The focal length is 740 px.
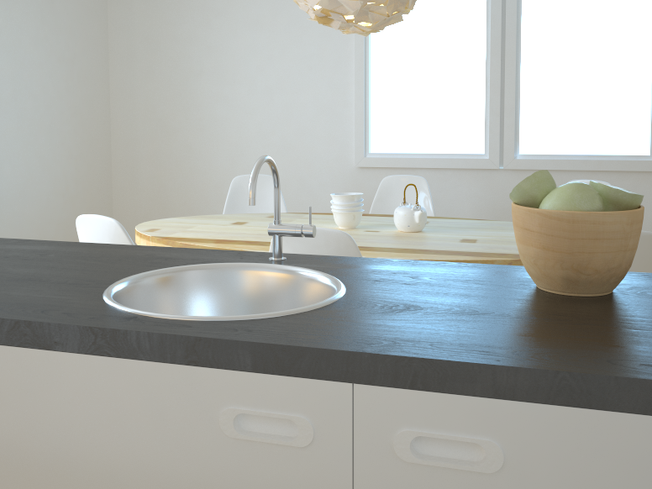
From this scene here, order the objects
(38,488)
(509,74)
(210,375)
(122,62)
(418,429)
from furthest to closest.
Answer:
(122,62) > (509,74) > (38,488) > (210,375) > (418,429)

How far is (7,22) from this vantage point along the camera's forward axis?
4.28 m

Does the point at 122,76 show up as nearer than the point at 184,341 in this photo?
No

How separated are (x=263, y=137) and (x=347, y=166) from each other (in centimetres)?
63

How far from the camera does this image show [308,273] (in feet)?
4.56

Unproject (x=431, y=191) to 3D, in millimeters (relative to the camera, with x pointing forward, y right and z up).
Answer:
(4873, 687, 350)

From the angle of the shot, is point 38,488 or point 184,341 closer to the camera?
point 184,341

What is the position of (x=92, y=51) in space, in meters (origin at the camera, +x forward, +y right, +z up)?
(5.14, -1.67, 1.37)

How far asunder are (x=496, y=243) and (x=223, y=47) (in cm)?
285

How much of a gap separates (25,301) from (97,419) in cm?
25

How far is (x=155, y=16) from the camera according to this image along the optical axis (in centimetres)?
520

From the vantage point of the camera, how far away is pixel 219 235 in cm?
321

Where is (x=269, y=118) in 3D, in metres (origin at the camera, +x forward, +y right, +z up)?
(5.09, -0.39, 0.88)

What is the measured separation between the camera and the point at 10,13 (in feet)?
14.1

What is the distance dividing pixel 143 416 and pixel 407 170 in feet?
13.1

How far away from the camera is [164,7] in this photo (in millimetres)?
5165

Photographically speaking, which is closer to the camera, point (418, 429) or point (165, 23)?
point (418, 429)

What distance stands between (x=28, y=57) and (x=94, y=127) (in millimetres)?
832

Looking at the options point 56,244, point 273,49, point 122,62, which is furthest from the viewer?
point 122,62

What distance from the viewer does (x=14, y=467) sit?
43.8 inches

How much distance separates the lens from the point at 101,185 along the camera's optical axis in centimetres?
537

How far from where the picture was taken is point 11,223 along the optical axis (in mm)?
4456

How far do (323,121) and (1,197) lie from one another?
2096 mm
